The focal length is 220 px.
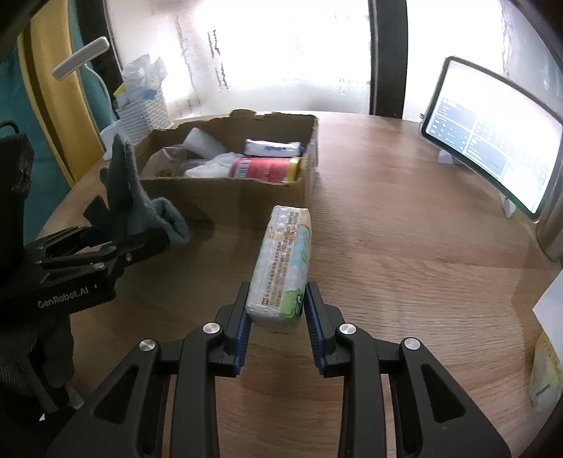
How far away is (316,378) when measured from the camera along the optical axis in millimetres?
121

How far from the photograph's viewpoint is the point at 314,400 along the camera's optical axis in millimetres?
111

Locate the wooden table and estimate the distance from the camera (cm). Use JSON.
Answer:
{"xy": [405, 247], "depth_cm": 17.6}

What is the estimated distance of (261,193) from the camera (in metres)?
0.16

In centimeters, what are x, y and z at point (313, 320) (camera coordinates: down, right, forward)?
(3.7, 1.4, 8.4)

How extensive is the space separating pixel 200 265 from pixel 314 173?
0.15 meters

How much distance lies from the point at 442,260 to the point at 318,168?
0.18 meters

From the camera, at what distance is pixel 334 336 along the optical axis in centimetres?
7.3

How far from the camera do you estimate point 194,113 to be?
0.53 meters

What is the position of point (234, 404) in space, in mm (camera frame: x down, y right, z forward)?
(121, -31, 113)

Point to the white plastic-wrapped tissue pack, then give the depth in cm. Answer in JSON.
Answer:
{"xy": [283, 264], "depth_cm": 10.0}

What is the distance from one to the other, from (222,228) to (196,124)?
15.5cm

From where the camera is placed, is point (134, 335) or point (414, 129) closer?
point (134, 335)

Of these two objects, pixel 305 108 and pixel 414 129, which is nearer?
pixel 414 129

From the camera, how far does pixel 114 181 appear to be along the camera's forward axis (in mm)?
129

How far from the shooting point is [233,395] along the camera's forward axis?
4.65 inches

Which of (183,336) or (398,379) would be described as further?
(183,336)

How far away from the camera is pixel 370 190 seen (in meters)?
0.23

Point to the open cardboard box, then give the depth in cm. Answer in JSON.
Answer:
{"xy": [229, 197], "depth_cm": 17.7}

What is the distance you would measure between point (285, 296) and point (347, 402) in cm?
5.3
